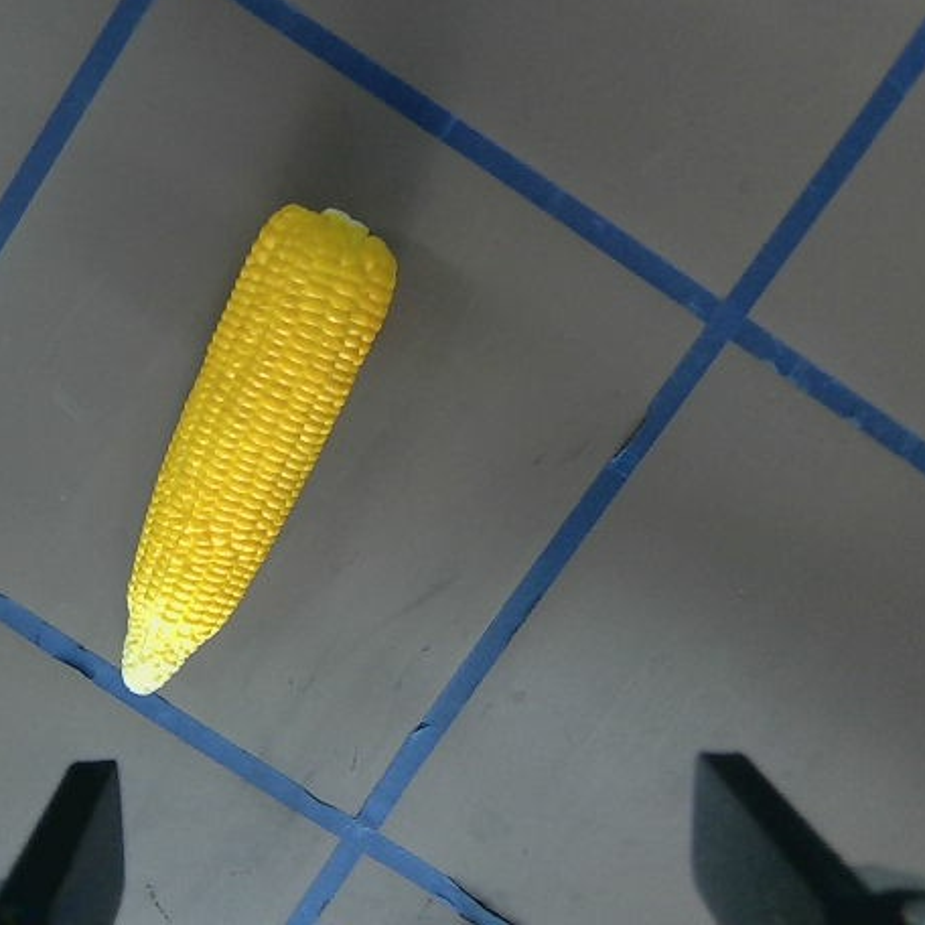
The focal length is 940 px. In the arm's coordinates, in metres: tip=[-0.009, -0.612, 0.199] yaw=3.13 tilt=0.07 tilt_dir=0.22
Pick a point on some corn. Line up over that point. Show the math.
Corn: at (301, 325)
Spot straight below the gripper: (393, 533)
Gap right in the image ≈ -0.029 m
Gap up in the image ≈ 0.077 m
Image right, in the arm's axes = (cos(yaw), sin(yaw)) = (cos(3.13), sin(3.13)) = (-1.000, 0.012)
Image up, in the arm's axes = (-sin(yaw), cos(yaw)) = (-0.012, -1.000)
Move = gap right × image right + gap up × image up = -0.029 × (-1.000, 0.012) + 0.077 × (-0.012, -1.000) = (0.028, -0.077) m
Goal = tip + move = (-0.009, -0.612) + (0.028, -0.077) = (0.019, -0.689) m
Length of the move = √(0.028² + (-0.077)²) = 0.082 m
Lined up before moving (within 0.02 m)? 0.082 ≥ 0.02, so no
